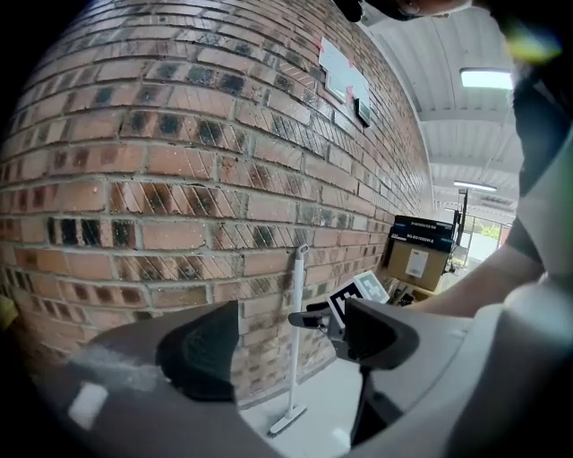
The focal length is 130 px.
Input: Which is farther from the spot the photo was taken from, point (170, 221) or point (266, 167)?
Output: Point (266, 167).
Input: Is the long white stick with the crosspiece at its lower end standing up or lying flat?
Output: It is standing up, close to vertical.
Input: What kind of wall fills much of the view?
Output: It is a brick wall with reddish-brown and dark bricks.
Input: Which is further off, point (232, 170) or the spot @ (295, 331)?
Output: The spot @ (295, 331).
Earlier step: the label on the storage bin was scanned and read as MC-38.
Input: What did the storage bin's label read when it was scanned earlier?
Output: The storage bin's label read MC-38.
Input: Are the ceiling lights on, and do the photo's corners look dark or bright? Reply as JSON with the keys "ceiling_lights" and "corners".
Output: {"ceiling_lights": "on", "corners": "dark"}
